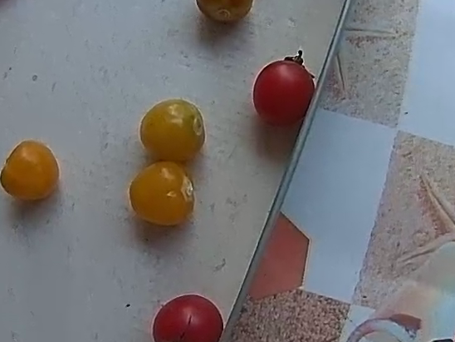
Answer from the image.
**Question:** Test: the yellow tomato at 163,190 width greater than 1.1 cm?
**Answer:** yep

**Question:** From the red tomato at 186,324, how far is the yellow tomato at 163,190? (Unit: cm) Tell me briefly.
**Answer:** About 4.4 cm.

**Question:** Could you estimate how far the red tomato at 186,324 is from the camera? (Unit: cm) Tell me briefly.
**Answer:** Roughly 16.0 cm from the viewpoint.

